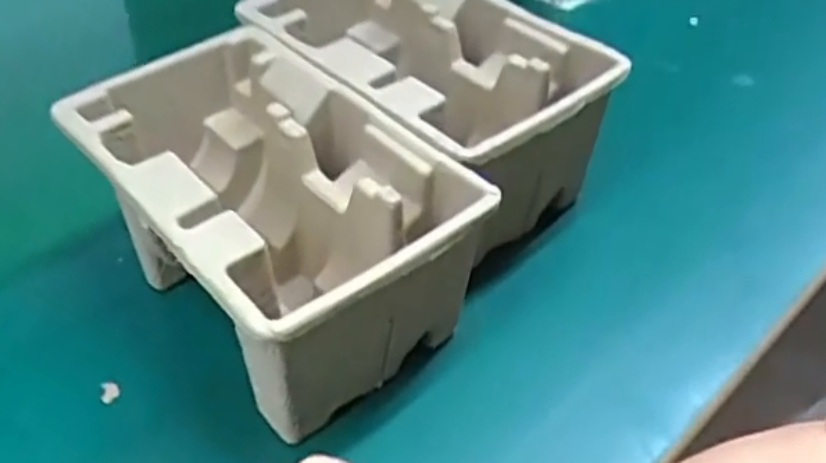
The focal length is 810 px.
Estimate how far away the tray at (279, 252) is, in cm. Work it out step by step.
Edges: (137, 68), (395, 374)
True span: about 23.3 cm
Span in pixels = sqrt((395 - 137)^2 + (374 - 68)^2) = 400 px
Distance from the camera = focal length * true span / span in pixels = 810 * 23.3 / 400 = 47.2 cm
